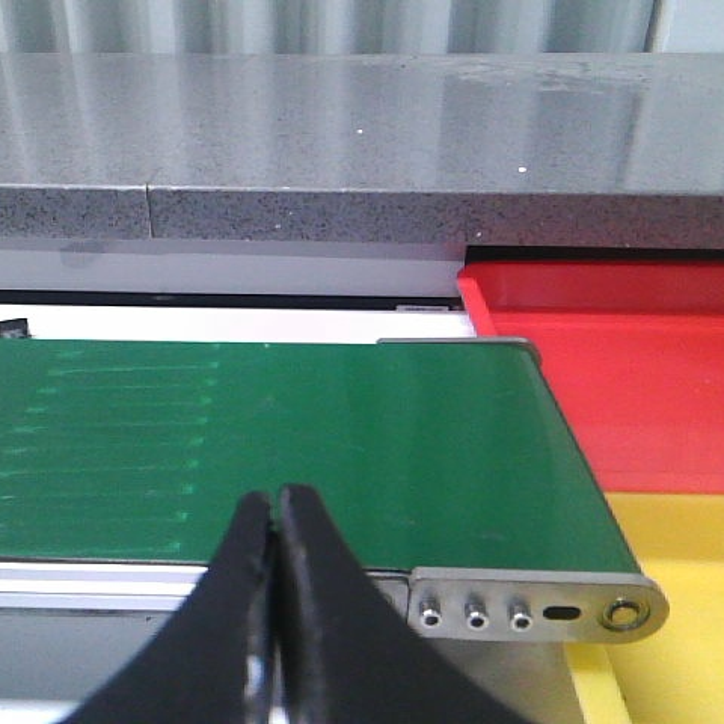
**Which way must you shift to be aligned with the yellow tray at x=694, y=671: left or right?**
Going by the photo, right.

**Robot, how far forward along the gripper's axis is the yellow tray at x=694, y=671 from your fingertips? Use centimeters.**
About 12.4 cm along the axis.

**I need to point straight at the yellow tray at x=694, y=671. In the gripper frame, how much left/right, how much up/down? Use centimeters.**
It's 15.5 cm right and 14.4 cm down in the gripper's frame.

